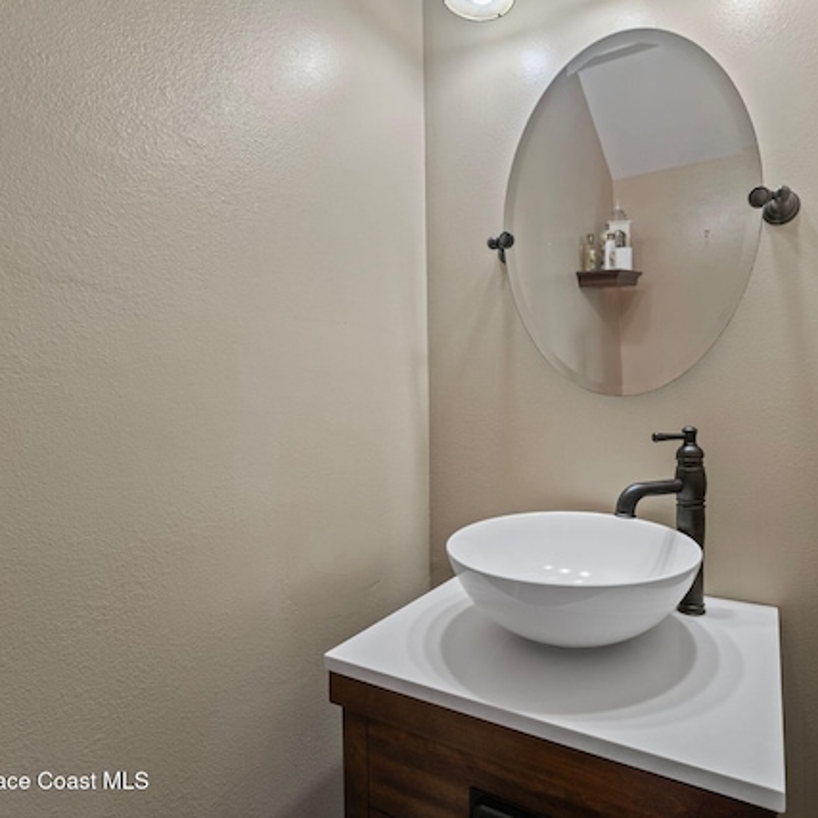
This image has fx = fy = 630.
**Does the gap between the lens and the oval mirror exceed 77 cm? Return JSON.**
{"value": true}

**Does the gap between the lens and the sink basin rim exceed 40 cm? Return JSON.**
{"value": true}

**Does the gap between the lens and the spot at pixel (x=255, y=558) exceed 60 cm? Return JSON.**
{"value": true}

